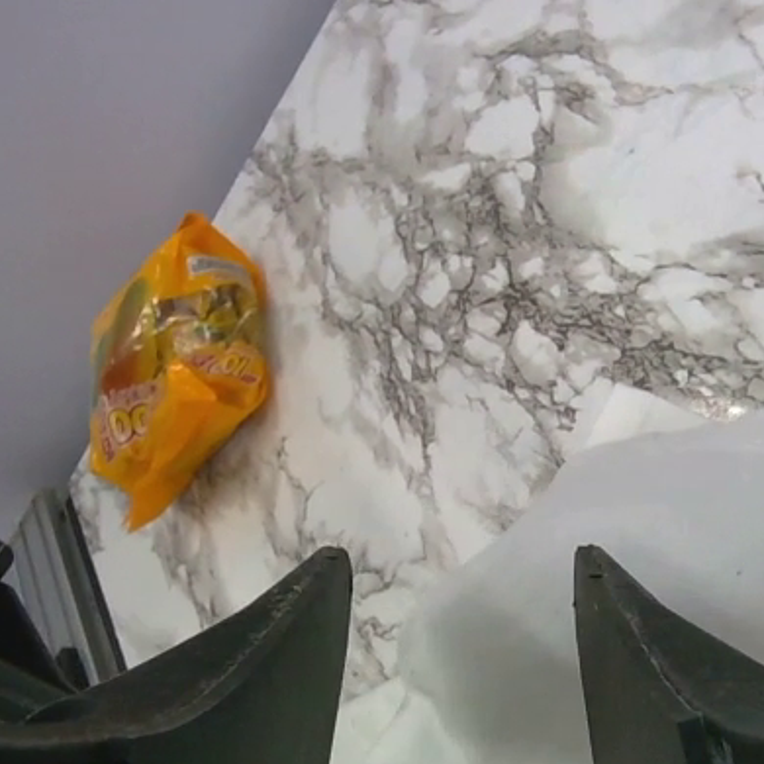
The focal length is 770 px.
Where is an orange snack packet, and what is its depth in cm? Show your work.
Pixel: (179, 363)
Endpoints: (90, 457), (258, 271)
Apparent size = √((258 - 90)² + (457 - 271)²) = 251 px
True size ≈ 17.5 cm
Depth = focal length × true size / apparent size = 770 × 17.5 / 251 = 53.7 cm
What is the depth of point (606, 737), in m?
0.107
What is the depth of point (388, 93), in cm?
51.9
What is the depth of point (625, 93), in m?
0.384
